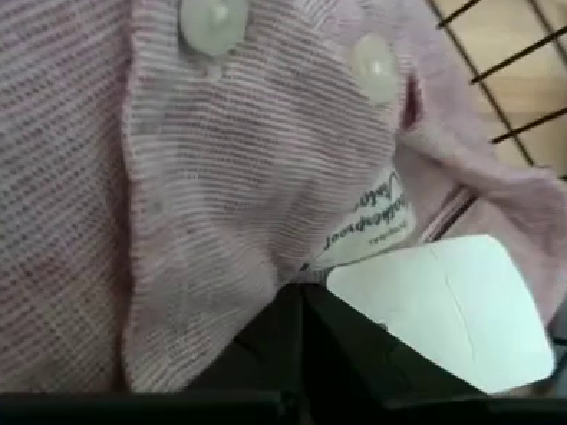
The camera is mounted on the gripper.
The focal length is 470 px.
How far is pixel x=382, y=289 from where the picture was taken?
About 11.2 cm.
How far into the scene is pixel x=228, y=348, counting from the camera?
Maybe 7.1 cm.
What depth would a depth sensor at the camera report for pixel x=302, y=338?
Roughly 7.9 cm.
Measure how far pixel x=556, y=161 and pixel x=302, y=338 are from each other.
About 22.9 cm apart.
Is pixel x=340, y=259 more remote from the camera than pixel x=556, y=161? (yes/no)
No
